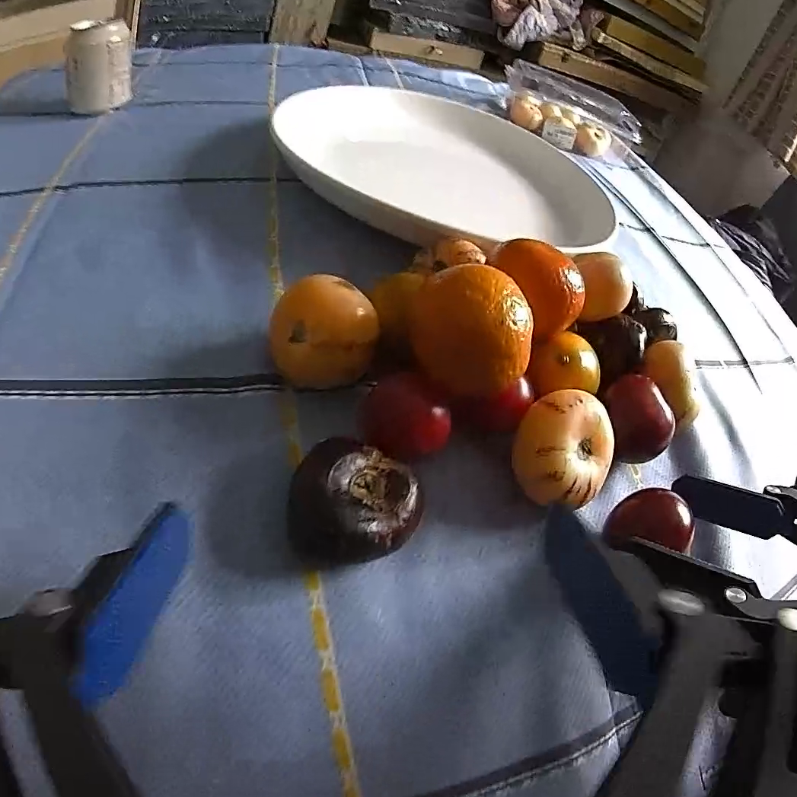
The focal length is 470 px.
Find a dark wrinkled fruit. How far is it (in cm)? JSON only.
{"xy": [354, 502], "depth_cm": 14.1}
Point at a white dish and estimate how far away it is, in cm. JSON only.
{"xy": [441, 162], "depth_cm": 34.7}
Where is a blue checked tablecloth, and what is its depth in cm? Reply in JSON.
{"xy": [76, 284], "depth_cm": 19.9}
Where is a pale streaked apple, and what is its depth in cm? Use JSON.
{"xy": [563, 455], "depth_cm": 15.5}
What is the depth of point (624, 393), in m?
0.185
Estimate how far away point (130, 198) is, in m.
0.250
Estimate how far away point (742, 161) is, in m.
1.104
